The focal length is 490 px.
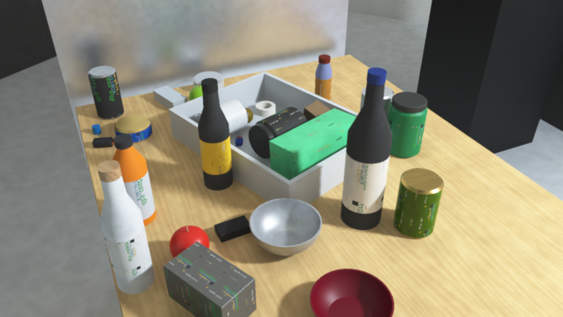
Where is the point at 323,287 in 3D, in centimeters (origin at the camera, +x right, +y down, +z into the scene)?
(6.7, 20.3, 77.6)

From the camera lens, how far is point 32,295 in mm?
1715

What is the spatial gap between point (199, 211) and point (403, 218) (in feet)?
1.265

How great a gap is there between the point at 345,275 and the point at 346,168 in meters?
0.188

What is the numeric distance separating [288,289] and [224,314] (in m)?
0.140

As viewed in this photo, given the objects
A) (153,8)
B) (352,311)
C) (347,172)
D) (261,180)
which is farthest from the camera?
(153,8)

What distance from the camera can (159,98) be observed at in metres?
1.318

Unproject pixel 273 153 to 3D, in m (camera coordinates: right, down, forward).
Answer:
(-0.017, -0.011, 0.992)

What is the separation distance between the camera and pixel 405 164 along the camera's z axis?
1091 mm

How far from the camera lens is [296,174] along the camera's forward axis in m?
0.976

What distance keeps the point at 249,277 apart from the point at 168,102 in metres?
0.691

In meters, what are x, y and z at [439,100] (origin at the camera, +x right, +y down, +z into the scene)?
(0.765, -0.281, 2.393)

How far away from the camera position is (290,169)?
970 mm

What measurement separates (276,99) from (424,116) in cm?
41.5

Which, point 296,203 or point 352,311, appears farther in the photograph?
point 296,203

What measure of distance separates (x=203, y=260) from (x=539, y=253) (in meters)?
0.582

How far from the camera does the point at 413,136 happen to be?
1.074 metres

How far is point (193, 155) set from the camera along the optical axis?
112.2cm

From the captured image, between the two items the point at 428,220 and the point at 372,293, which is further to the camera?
the point at 428,220

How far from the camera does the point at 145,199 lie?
0.902 metres

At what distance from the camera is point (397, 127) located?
3.512 feet

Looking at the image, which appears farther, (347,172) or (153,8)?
(153,8)

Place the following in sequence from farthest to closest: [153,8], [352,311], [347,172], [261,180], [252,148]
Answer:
[153,8], [252,148], [261,180], [347,172], [352,311]
